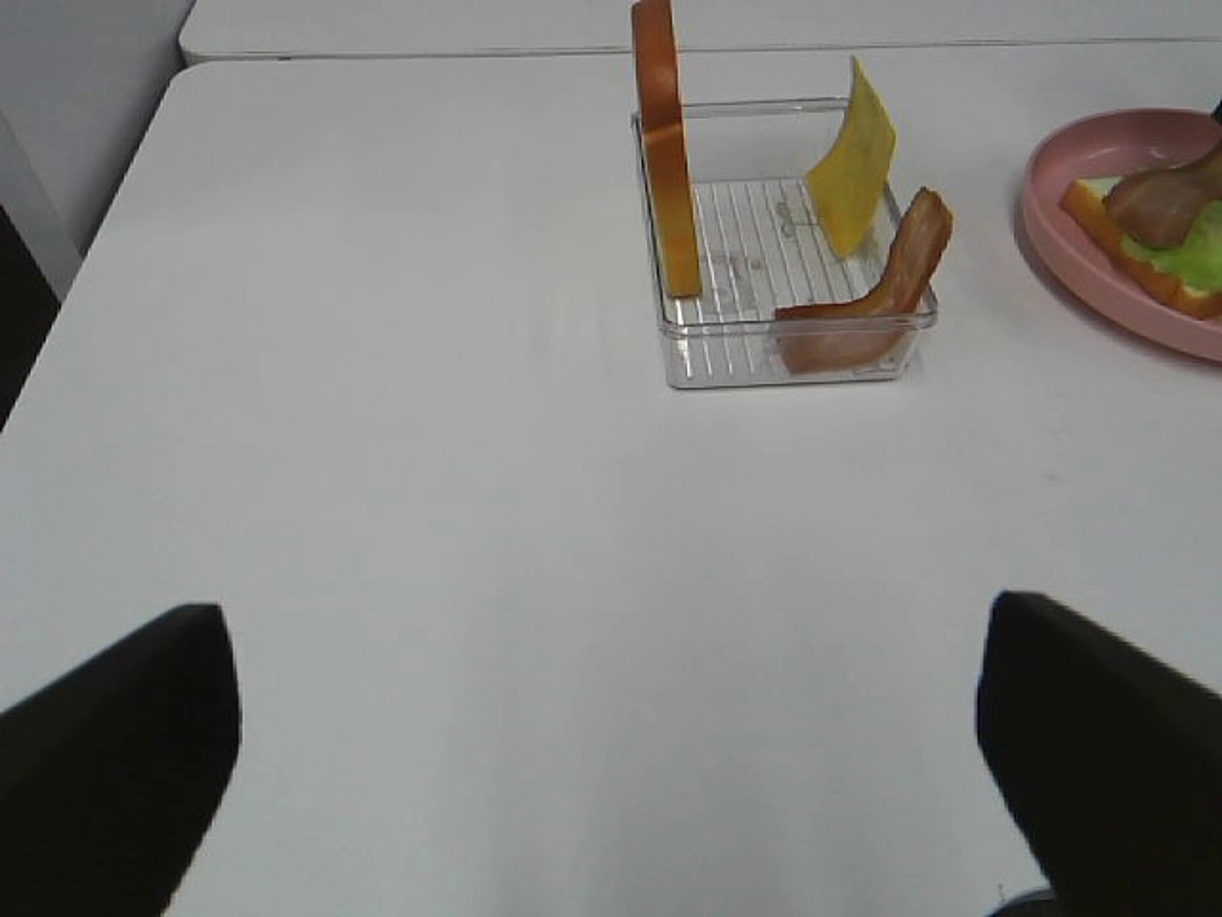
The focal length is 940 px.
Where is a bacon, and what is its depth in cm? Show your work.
Pixel: (1156, 205)
Edge pixels: (1160, 168), (1185, 234)
Size in pixels = sqrt((1185 - 1160)^2 + (234 - 168)^2) = 71 px
True size: about 4.0 cm
Distance from the camera = focal length * true size / size in pixels = 940 * 4.0 / 71 = 53.0 cm
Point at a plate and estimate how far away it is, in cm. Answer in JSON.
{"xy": [1127, 142], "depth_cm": 59.4}
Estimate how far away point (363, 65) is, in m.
0.69
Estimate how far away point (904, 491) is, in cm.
44.1
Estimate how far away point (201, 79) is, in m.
0.68
